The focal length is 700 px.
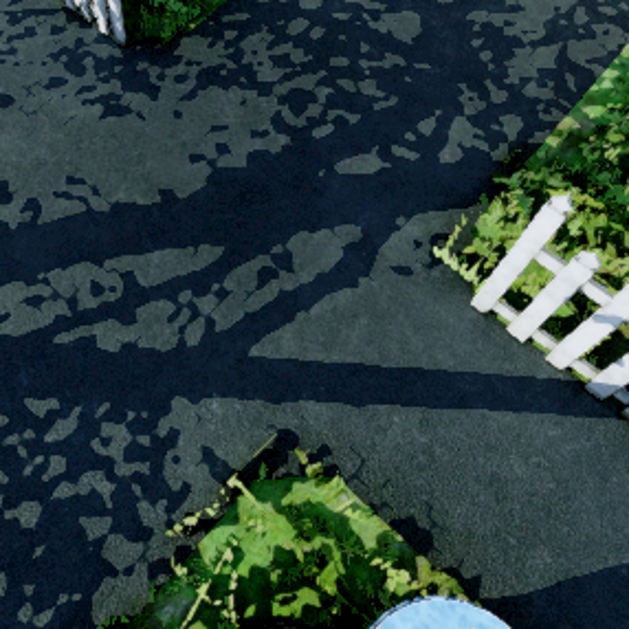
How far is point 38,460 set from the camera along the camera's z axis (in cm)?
347

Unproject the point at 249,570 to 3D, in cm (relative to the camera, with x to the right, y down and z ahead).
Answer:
(-33, 114, 344)

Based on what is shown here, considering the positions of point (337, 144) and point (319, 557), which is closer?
point (319, 557)

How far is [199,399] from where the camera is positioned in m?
3.68

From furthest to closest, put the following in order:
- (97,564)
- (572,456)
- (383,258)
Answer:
(383,258)
(572,456)
(97,564)

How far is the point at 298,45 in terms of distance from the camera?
463 centimetres

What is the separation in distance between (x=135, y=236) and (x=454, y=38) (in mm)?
2584

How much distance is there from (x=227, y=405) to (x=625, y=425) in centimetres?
200

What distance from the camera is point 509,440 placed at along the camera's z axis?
12.5ft

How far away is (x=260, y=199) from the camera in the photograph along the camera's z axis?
164 inches

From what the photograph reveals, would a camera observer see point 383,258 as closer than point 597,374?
No

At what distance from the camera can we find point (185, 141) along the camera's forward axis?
168 inches

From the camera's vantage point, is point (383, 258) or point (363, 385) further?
point (383, 258)

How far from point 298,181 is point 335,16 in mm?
1394

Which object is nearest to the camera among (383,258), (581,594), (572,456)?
(581,594)

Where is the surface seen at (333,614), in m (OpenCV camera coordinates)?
(0.05, 1.29, 3.42)

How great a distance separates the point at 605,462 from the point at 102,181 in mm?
3074

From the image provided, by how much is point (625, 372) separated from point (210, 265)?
2127mm

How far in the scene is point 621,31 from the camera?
491 cm

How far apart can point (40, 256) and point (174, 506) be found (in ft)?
5.12

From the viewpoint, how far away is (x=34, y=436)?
11.5 feet

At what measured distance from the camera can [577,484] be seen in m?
3.78

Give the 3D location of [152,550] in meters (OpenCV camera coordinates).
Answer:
(-0.77, 1.07, 3.40)
